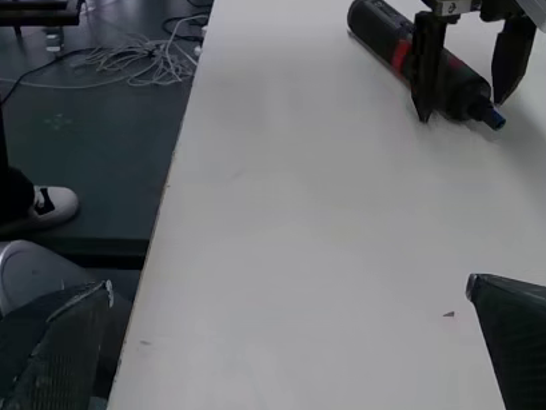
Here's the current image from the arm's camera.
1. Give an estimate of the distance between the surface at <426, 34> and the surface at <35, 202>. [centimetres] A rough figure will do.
99 centimetres
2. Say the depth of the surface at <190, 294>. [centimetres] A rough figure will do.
27 centimetres
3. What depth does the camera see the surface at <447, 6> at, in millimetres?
337 millimetres
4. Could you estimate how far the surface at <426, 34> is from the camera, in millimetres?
358 millimetres
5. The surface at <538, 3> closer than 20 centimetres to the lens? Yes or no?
no
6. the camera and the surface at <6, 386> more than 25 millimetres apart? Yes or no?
yes
